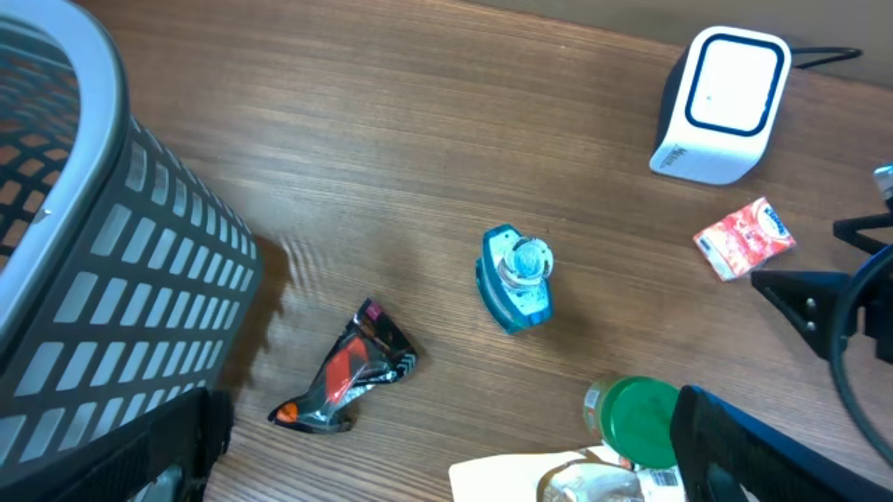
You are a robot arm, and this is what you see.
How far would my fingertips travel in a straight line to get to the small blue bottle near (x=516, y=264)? It's 19.1 cm.
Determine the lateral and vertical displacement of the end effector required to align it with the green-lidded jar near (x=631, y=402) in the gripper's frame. Move the gripper 14.1 cm right and 18.3 cm down.
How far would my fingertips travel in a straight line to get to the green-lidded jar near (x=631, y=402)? It's 29.8 cm.
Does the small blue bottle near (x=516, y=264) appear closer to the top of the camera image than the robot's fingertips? Yes.
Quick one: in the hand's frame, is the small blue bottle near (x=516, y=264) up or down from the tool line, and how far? It's 5.7 cm down in the gripper's frame.
